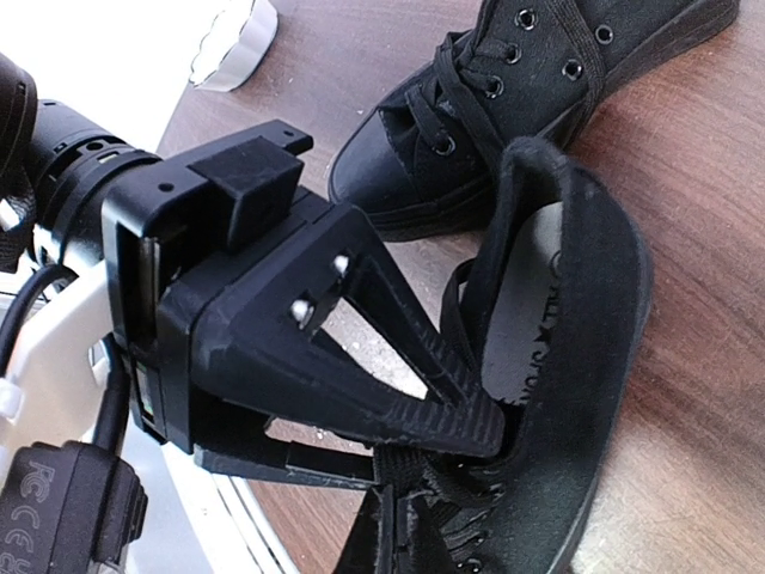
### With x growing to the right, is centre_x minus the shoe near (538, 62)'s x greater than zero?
no

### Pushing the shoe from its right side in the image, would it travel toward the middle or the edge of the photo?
the middle

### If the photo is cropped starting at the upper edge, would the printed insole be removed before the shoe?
no

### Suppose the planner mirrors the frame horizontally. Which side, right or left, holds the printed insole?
left

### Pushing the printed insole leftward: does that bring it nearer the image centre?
yes

